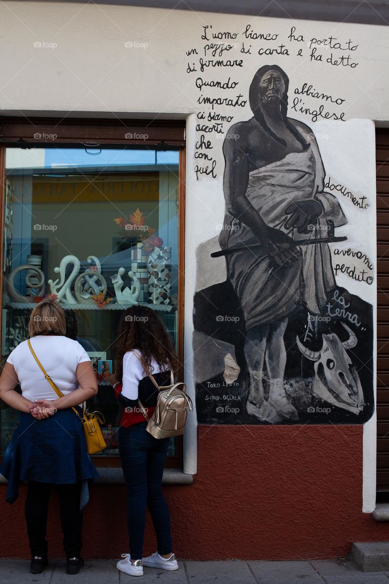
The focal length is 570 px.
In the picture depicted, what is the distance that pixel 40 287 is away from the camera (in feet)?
16.1

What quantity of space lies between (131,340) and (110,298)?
868 mm

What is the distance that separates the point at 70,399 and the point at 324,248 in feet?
7.81

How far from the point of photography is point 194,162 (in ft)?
15.5

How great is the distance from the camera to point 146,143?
489cm

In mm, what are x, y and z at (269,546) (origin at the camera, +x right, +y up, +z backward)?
(599, -2039, -4527)

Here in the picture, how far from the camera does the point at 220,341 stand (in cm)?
464

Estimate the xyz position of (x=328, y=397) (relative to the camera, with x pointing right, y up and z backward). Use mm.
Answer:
(1108, -869, -4676)

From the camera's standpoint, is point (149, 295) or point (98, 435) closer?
point (98, 435)

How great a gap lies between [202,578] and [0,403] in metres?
2.14

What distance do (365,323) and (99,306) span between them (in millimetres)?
2271

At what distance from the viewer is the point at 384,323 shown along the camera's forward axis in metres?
4.90

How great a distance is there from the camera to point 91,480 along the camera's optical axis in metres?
4.07

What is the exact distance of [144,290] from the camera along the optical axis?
4.93 m

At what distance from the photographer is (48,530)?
4.45 m

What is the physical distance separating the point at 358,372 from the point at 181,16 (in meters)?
3.33

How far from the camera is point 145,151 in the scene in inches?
195

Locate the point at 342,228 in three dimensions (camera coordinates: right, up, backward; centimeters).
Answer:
(125, 53, -477)

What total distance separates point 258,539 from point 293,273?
2164 millimetres
